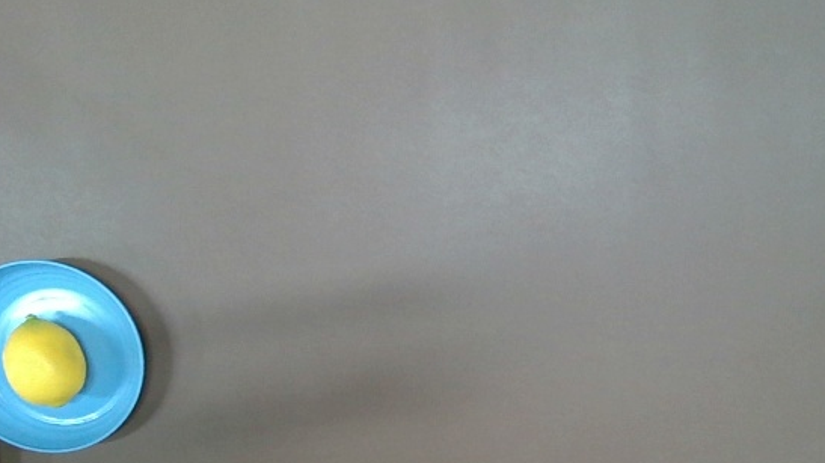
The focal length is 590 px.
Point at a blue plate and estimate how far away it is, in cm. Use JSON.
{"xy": [103, 380], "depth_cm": 59.3}
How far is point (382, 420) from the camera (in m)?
0.615
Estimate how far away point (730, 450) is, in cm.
62.2
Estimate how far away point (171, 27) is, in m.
0.553
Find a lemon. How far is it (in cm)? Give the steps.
Location: (44, 364)
Edges: (12, 332), (76, 396)
Size in the image = √((76 - 12)² + (396 - 332)²) = 91 px
Real size ≈ 8.2 cm
Distance from the camera = focal length · real size / size in the image = 590 · 8.2 / 91 = 53.2 cm
